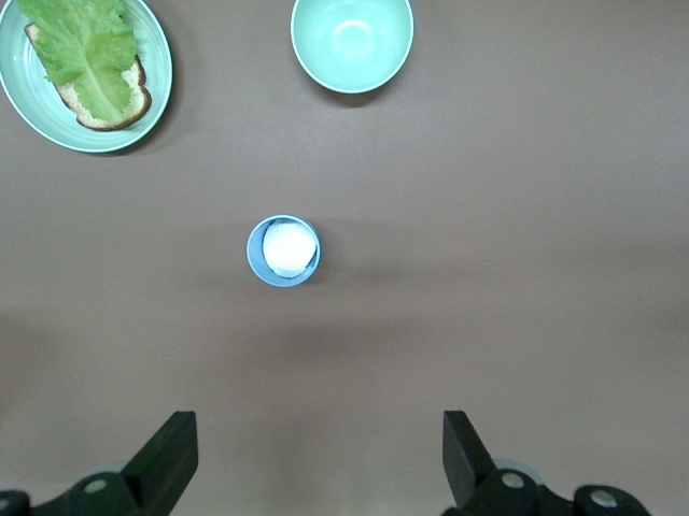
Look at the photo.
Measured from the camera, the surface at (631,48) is 51.8 cm away.
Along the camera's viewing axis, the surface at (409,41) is 46.5 cm out.
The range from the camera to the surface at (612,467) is 63.3 cm.
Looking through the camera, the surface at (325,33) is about 49.7 cm away.
